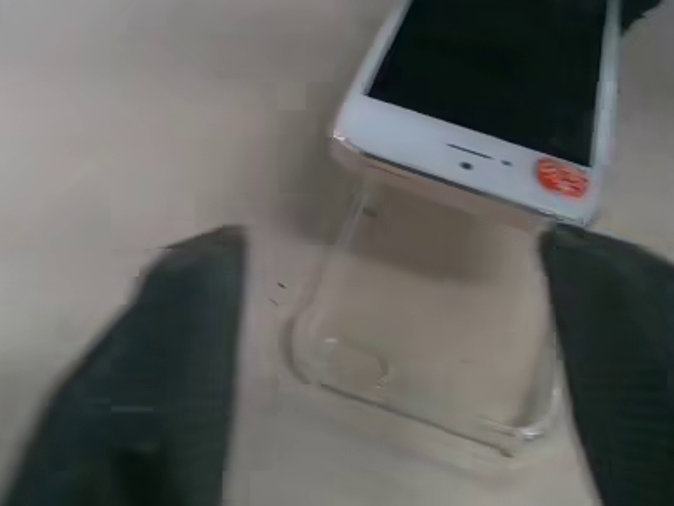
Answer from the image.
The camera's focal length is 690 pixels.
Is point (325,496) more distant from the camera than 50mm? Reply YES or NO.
YES.
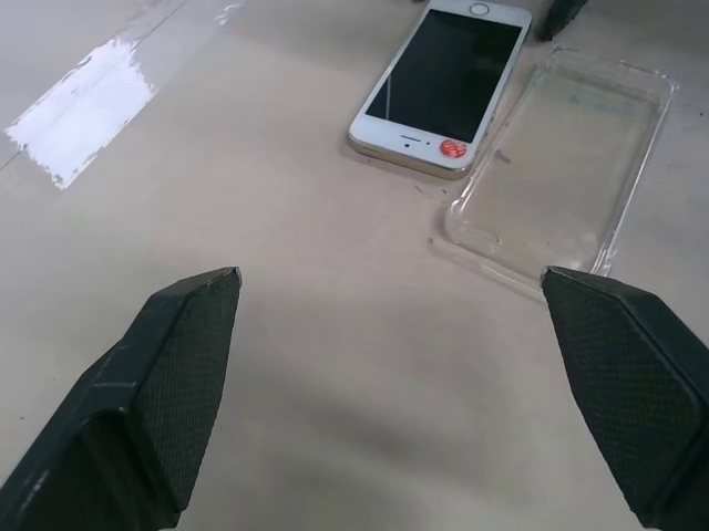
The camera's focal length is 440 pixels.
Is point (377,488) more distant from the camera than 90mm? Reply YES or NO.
YES.
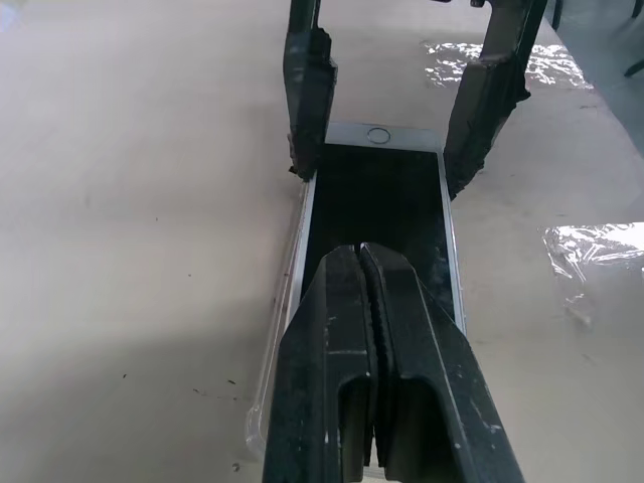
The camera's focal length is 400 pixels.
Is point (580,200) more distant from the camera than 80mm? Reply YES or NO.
YES.
